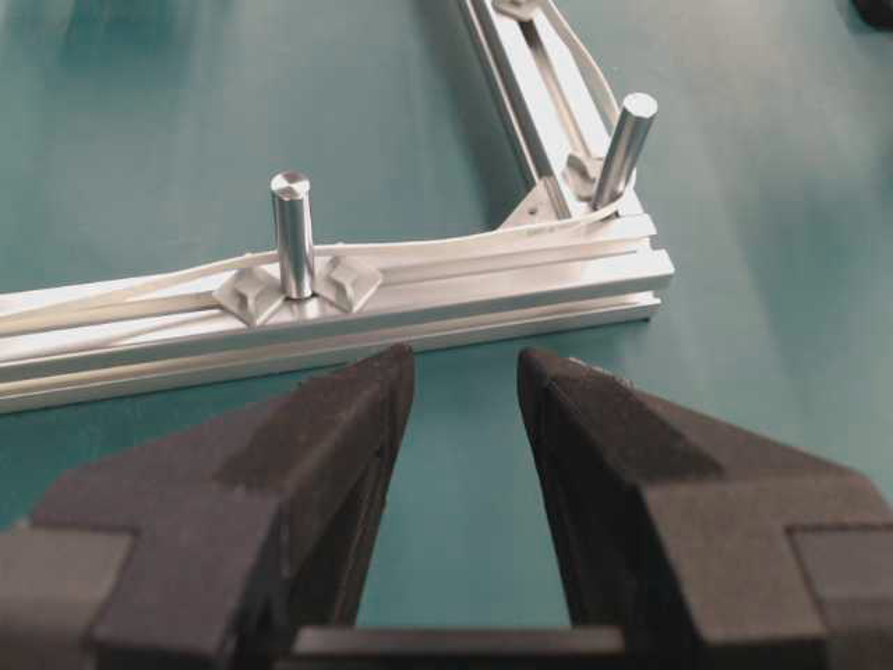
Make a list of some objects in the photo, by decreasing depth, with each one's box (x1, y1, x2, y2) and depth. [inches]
aluminum extrusion frame: [0, 0, 674, 413]; 13.0 in
metal cylindrical peg: [592, 94, 657, 209]; 11.8 in
metal cylindrical peg: [271, 172, 314, 299]; 10.6 in

